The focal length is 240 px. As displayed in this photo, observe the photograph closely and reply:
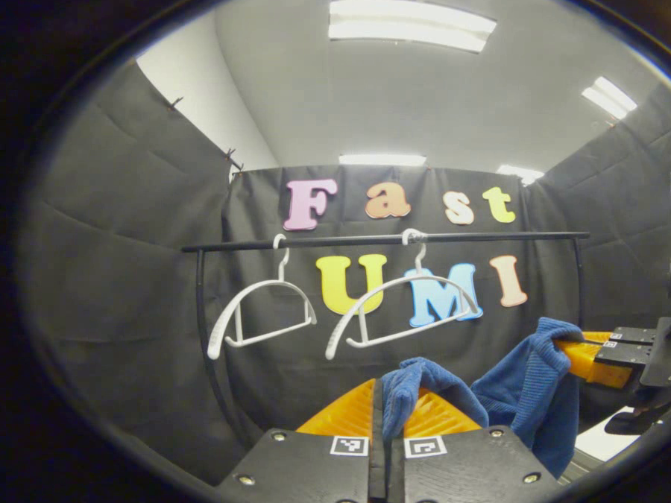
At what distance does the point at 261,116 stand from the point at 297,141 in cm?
63.4

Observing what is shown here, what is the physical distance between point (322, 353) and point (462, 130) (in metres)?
2.68

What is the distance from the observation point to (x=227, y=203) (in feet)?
4.06

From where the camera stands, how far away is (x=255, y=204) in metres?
1.24

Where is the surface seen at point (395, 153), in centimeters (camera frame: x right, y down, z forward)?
(69.8, -139.8, 268.9)

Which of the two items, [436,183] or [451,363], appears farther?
[436,183]

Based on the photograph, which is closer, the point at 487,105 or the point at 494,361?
the point at 494,361

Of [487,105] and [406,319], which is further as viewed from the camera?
[487,105]

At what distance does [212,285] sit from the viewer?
105.3 centimetres

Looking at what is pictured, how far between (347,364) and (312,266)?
1.699 ft

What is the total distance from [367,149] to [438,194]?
1872mm

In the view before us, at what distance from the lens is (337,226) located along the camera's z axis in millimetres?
1187

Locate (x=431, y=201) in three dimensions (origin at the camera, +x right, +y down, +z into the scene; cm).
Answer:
(50.5, -31.0, 117.7)

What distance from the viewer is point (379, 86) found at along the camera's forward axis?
1719 millimetres

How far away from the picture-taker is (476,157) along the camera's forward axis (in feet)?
7.74

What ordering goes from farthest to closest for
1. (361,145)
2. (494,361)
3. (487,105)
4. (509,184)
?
1. (361,145)
2. (487,105)
3. (509,184)
4. (494,361)

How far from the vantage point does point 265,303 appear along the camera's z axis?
1045 millimetres

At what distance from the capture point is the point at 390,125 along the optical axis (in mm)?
2243

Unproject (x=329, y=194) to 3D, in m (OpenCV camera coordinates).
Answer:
(-0.038, -0.343, 1.249)

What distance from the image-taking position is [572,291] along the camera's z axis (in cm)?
68.5

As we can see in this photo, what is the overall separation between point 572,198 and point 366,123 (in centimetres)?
218.2

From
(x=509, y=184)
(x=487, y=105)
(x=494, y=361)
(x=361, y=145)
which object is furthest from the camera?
(x=361, y=145)

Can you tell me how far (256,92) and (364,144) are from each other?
150.1 cm
